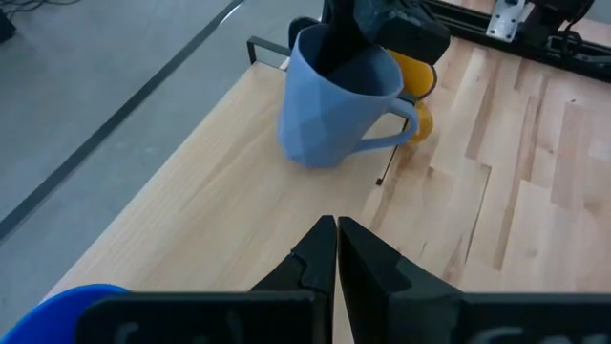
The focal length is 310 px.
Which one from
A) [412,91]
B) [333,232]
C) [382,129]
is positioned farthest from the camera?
[412,91]

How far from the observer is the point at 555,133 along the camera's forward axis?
528mm

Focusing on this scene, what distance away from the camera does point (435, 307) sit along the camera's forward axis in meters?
0.04

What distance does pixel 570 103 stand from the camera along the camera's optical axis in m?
0.56

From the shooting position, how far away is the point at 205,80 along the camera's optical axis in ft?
5.81

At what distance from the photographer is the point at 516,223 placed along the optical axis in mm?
445

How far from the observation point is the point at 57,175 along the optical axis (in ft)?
4.80

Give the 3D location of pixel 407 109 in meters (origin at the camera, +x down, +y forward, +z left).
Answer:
(-0.051, 0.238, -0.076)

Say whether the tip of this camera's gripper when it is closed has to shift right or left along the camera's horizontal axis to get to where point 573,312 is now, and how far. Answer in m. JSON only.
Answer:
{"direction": "right", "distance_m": 0.020}

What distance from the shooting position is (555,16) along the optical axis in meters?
0.54

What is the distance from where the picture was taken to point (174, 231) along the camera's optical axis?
0.915ft

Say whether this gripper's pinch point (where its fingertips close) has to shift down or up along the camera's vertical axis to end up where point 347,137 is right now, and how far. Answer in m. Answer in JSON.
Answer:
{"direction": "up", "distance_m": 0.050}

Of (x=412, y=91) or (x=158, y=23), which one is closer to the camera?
(x=412, y=91)

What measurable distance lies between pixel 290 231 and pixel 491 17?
634mm

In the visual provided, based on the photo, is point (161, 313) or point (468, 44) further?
point (468, 44)

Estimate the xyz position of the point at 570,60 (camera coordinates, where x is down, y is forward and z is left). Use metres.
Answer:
(-0.217, 0.579, -0.496)

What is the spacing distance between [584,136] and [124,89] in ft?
6.50

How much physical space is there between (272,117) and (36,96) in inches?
80.29

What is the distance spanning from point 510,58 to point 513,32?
5.8cm

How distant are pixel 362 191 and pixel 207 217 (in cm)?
14.8

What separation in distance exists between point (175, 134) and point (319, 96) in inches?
60.20

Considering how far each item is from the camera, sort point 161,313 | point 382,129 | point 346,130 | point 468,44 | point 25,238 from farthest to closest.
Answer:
1. point 25,238
2. point 468,44
3. point 382,129
4. point 346,130
5. point 161,313

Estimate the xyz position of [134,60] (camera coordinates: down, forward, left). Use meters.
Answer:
(-0.693, 1.857, 1.056)

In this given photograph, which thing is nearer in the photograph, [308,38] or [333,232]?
[333,232]

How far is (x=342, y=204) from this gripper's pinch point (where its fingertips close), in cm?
18.6

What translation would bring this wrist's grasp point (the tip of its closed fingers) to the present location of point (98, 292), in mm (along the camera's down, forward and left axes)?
(47, 63, 129)

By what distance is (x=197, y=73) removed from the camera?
180.2 cm
